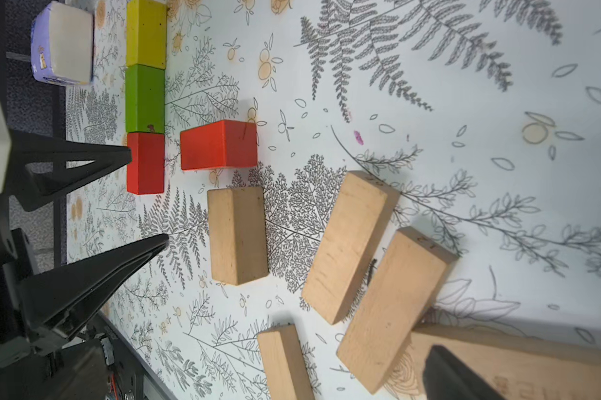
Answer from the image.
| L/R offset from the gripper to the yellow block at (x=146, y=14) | 0.112 meters to the left |
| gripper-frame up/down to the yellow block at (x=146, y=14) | 0.079 meters up |
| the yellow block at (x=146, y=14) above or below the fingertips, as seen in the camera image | above |
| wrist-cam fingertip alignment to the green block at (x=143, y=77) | 0.117 meters to the left, then 0.027 meters up |
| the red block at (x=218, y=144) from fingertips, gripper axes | 0.030 meters to the left, then 0.008 meters up, then 0.144 meters forward |
